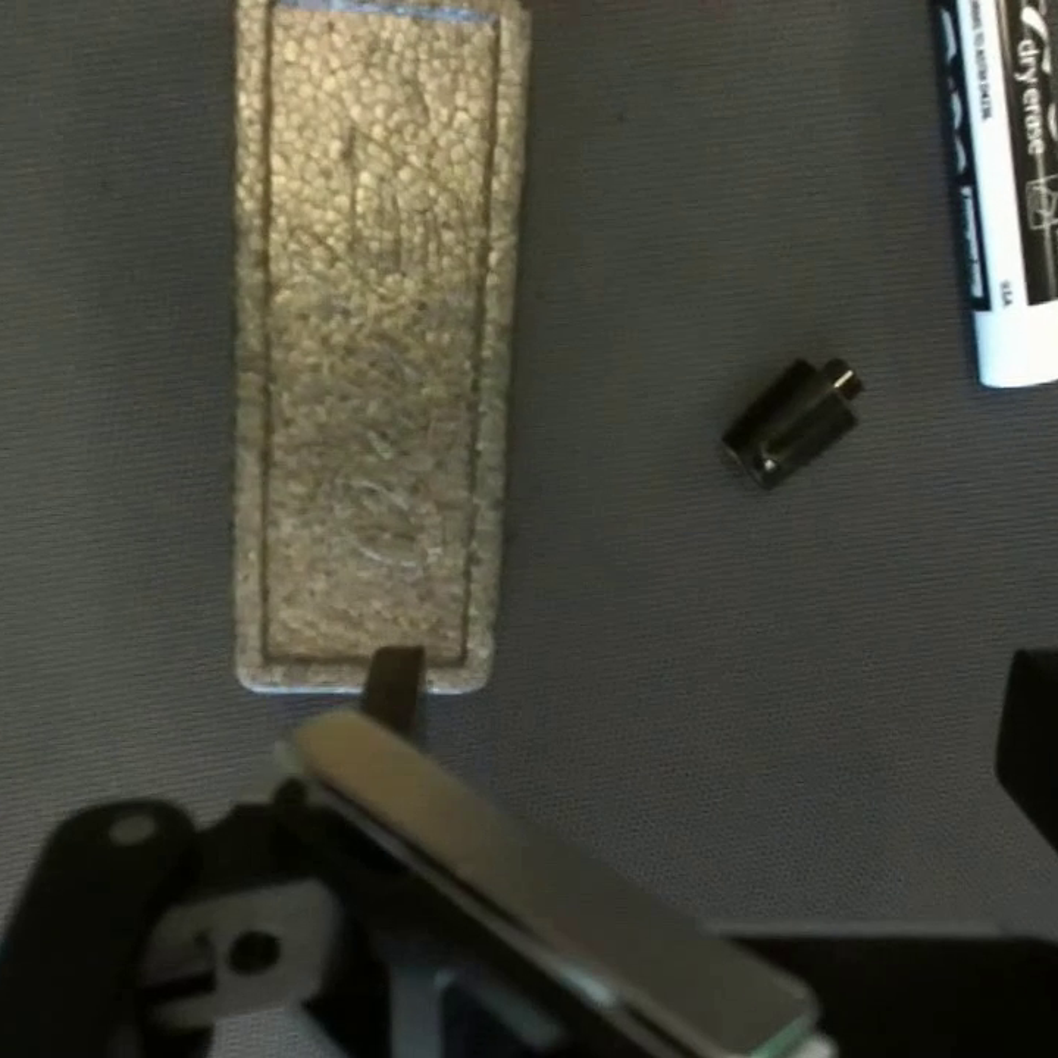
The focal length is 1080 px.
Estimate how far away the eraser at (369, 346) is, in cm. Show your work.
Real span ≈ 5.0 cm
Opposite edges: (236, 346), (511, 347)
Span in the image = sqrt((511 - 236)^2 + (347 - 346)^2) = 275 px
Distance from the camera = focal length * real span / span in the image = 1080 * 5.0 / 275 = 19.6 cm
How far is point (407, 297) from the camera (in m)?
0.20
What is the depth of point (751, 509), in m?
0.24
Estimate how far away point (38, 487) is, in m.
0.23
